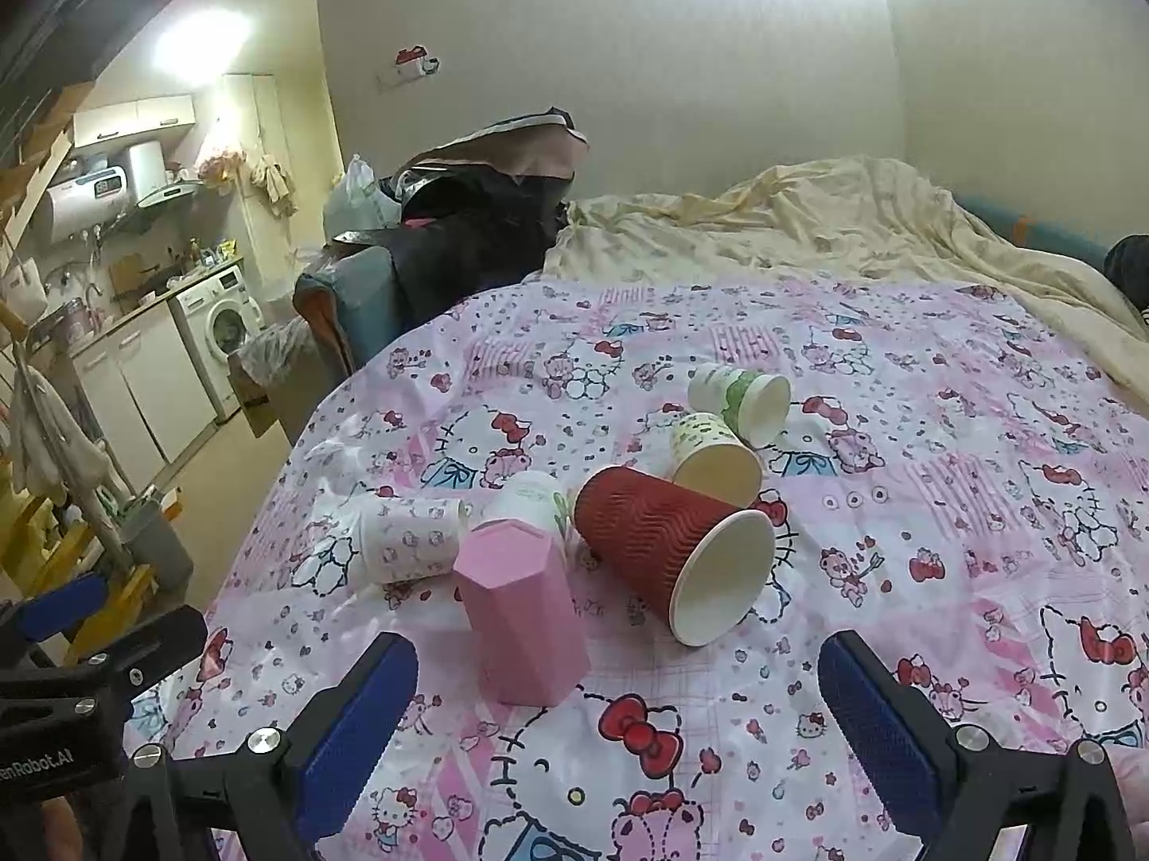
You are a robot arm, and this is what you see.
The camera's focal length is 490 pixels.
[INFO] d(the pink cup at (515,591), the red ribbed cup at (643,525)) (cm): 9
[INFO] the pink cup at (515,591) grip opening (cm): 5
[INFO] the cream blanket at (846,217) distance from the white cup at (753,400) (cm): 117
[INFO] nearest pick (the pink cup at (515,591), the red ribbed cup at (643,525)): pink cup
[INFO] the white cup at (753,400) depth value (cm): 42
